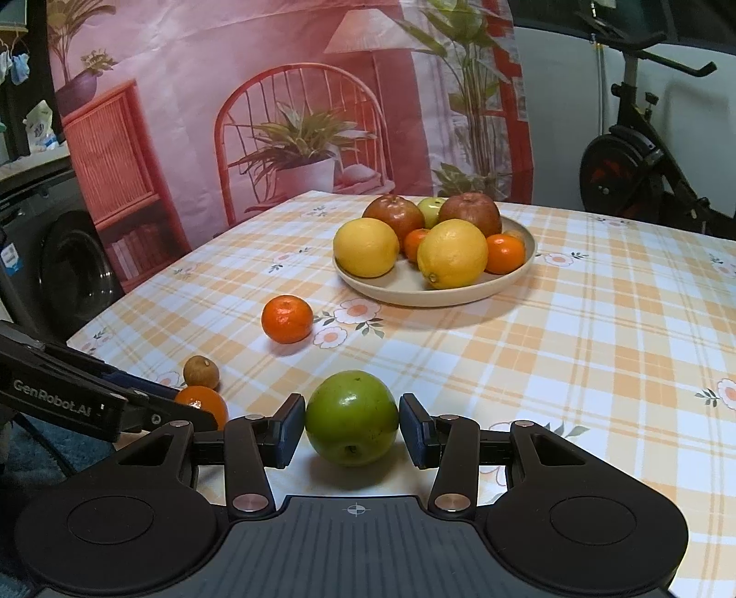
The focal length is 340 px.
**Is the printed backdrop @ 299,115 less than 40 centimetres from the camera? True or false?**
false

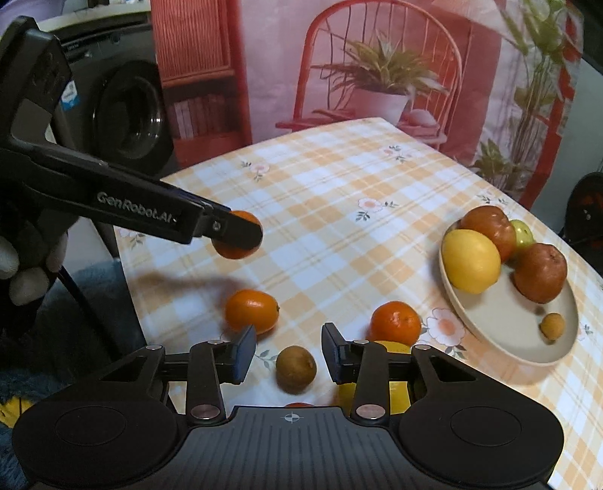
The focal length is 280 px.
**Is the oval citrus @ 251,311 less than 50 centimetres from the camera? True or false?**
true

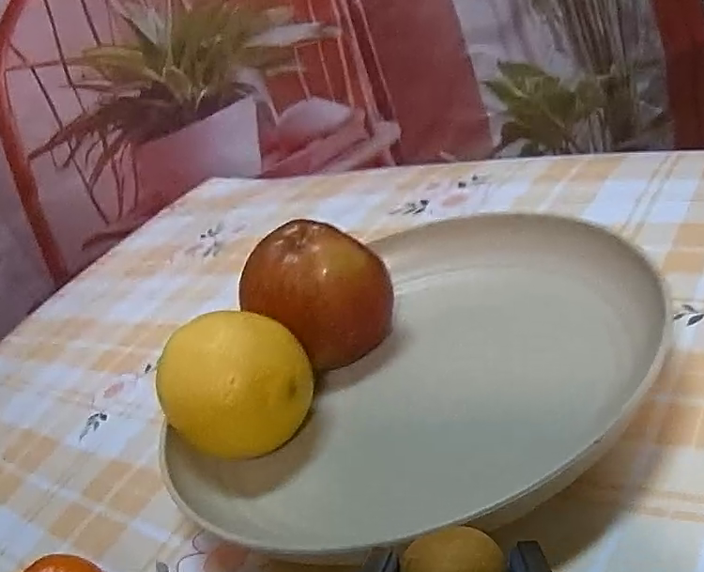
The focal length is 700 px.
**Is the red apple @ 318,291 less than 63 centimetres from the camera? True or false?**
true

